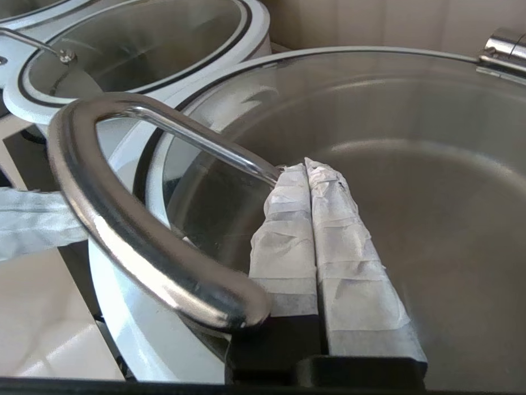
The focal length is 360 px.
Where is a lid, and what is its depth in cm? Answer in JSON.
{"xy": [150, 42], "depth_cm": 56.3}
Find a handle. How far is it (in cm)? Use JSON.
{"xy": [210, 292], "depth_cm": 6.9}
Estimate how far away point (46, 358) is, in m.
0.306
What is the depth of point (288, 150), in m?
0.325
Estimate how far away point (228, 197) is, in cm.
27.6
